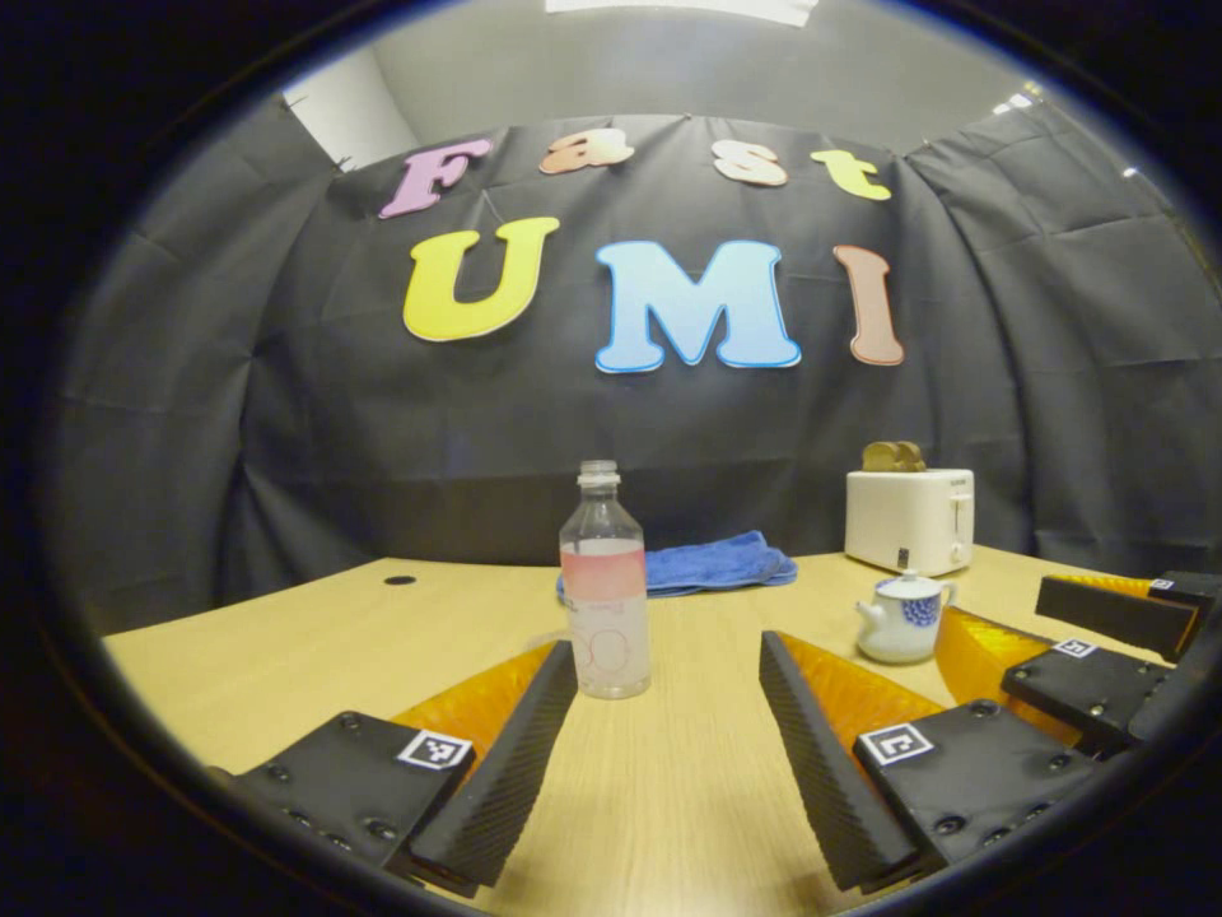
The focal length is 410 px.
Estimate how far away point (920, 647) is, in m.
0.21
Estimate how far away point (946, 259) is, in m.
0.61
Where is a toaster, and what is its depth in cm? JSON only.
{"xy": [906, 533], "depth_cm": 45.6}
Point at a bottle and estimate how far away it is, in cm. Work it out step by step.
Location: (601, 536)
Endpoints: (564, 581), (646, 576)
Size in pixels = √((646 - 564)² + (581 - 576)²) = 82 px
Physical size ≈ 5.1 cm
Distance from the camera = focal length · physical size / size in pixels = 410 · 5.1 / 82 = 25.5 cm
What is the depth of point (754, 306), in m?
0.61
